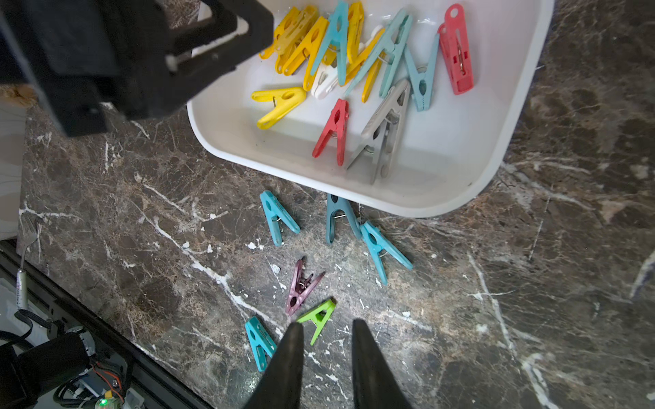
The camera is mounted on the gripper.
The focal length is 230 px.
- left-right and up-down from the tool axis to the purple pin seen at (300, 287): 0.028 m to the left, 0.095 m down
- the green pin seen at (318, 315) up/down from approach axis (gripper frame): 0.117 m down
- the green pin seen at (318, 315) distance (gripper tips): 0.157 m
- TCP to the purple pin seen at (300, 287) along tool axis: 0.117 m
